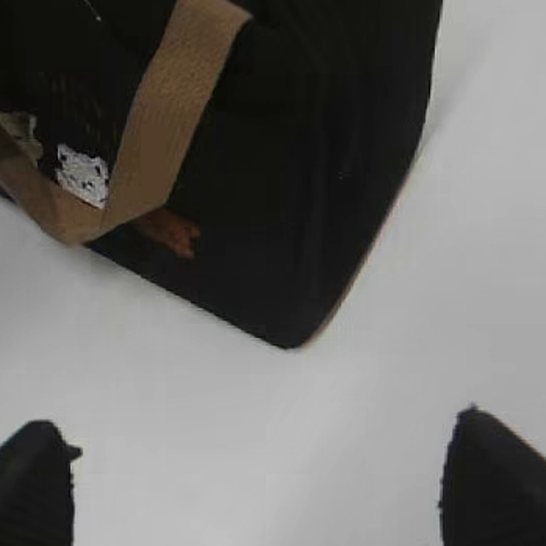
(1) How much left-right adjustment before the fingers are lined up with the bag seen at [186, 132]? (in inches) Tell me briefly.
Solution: Roughly 1.0 in left.
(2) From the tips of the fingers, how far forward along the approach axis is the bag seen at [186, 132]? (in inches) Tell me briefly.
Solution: About 8.3 in along the axis.
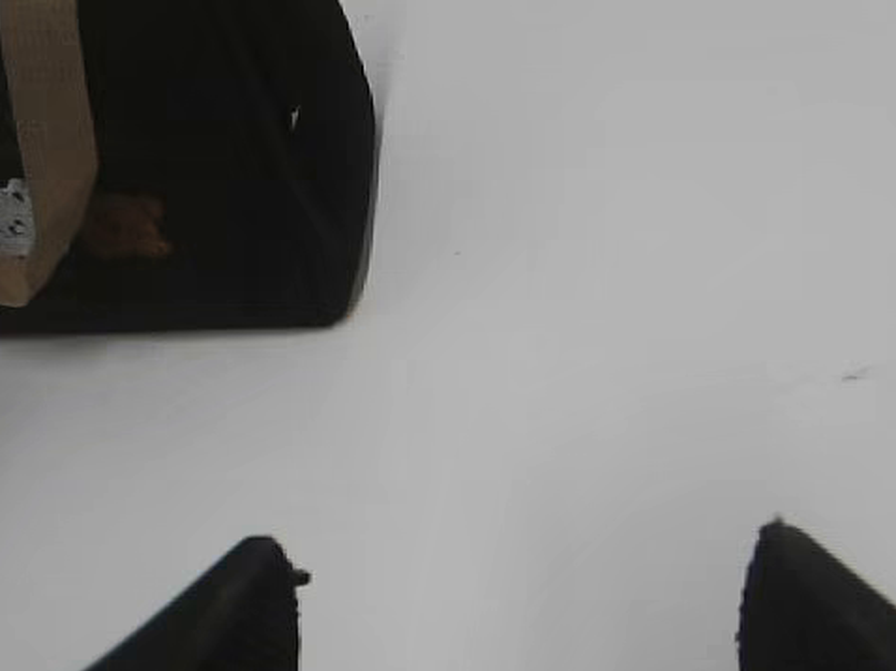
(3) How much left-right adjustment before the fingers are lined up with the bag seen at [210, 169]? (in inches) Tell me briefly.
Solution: Roughly 4.6 in left.
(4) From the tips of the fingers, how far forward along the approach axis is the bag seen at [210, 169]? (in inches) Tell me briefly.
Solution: About 10.9 in along the axis.
